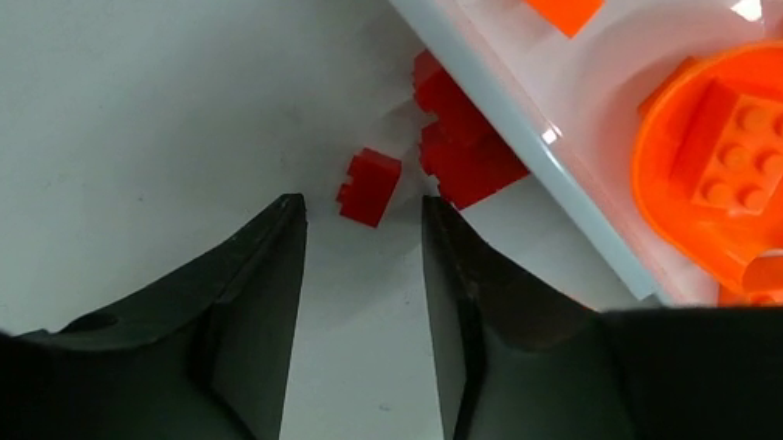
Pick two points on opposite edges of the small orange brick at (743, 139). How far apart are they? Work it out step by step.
Actual size ≈ 2.3 cm
Endpoints: (715, 207), (762, 96)
Size in the image = √((762 − 715)² + (207 − 96)²) = 121 px
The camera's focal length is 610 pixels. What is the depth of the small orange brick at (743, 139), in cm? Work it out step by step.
Depth = focal length × actual size ÷ size in the image = 610 × 2.3 ÷ 121 = 11.6 cm
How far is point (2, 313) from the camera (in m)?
0.169
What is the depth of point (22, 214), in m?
0.157
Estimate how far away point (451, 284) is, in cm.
9.1
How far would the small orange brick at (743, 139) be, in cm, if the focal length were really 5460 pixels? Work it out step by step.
Depth = focal length × actual size ÷ size in the image = 5460 × 2.3 ÷ 121 = 103.8 cm
